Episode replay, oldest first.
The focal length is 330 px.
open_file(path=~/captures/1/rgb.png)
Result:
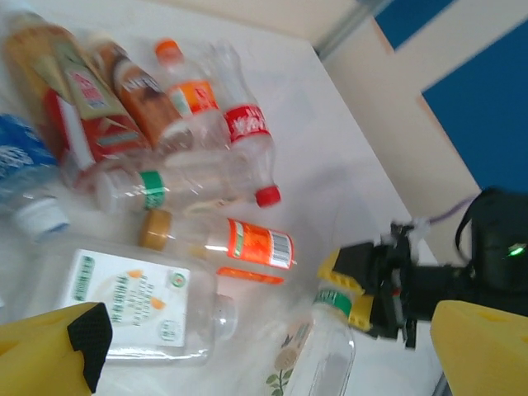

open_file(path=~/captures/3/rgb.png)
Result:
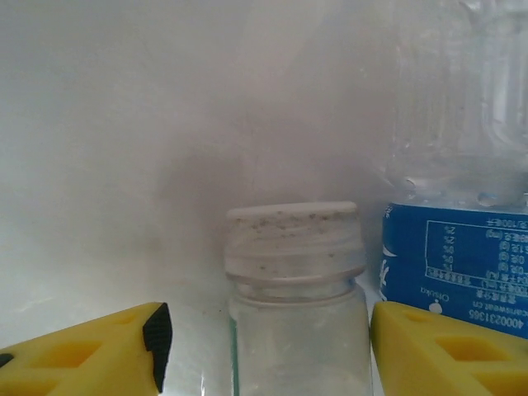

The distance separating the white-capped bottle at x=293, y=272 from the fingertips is 2.1 cm.
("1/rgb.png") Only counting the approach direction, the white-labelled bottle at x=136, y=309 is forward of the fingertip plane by 10.6 cm.
